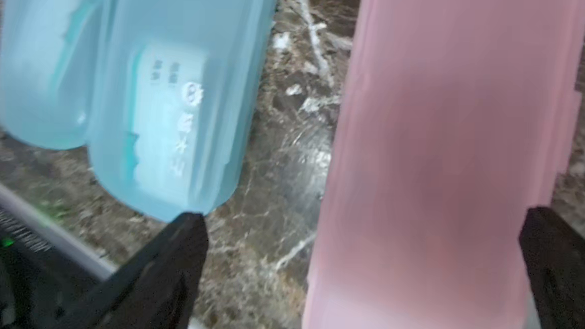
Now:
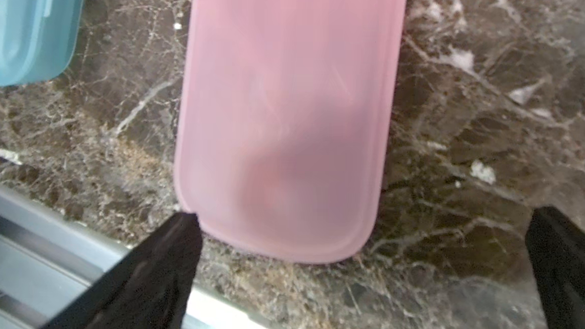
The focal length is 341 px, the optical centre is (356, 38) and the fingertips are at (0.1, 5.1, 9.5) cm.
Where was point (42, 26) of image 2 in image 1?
[223, 171]
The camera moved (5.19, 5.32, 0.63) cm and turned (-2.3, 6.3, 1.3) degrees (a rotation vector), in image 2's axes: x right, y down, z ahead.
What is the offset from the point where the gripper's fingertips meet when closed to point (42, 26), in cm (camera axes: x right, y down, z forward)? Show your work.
In image 1: (223, 171)
Lens distortion: small
With the camera's turn undone = (223, 171) rotated by (2.3, -6.3, -1.3) degrees = (183, 165)
Disparity in x = 183 - 42 = 141 px
Pixels from centre = 183 - 356 = -173 px
Depth = (focal length × move right - pixels from centre × move ahead) / disparity = (341 × 5.19 - (-173) × 0.63) / 141 = (1769.79 - (-108.99)) / 141 = 1878.78 / 141 = 13.3 cm
Right of the camera = (x - centre x) × depth / focal length = (42 - 356) × 13.3 / 341 = -12.2 cm
Down from the camera = (y - centre y) × depth / focal length = (26 - 38) × 13.3 / 341 = -0.5 cm
Offset = (right, down, depth) - fingertips = (-12.2, -0.5, 13.3) - (0.1, 5.1, 9.5) = (-12.3, -5.6, 3.8) cm
Between the fingers? no
